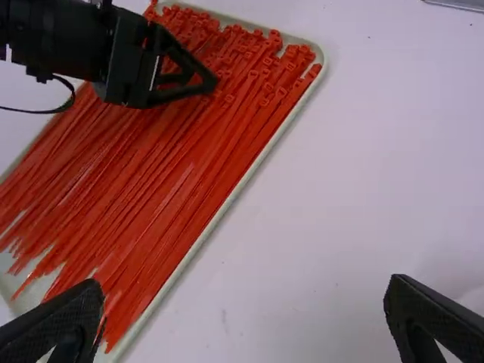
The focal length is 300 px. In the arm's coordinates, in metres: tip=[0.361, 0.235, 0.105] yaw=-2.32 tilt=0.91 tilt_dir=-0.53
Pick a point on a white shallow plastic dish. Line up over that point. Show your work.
White shallow plastic dish: at (32, 295)
Going straight down, the gripper lands at: (298, 308)
Offset right in the image ~ -0.252 m
Offset up in the image ~ 0.015 m
Image right, in the arm's axes = (cos(yaw), sin(yaw)) = (cos(-2.32), sin(-2.32)) = (-0.681, -0.732)
Image up, in the arm's axes = (-sin(yaw), cos(yaw)) = (0.732, -0.681)
Move = offset right * image right + offset up * image up = -0.252 * (-0.681, -0.732) + 0.015 * (0.732, -0.681) = (0.183, 0.174) m
Goal = tip + move = (0.361, 0.235) + (0.183, 0.174) = (0.544, 0.409) m
Length of the move = sqrt(0.183**2 + 0.174**2) = 0.253 m
Lined up before the move (within 0.02 m)? 0.253 >= 0.02, so no
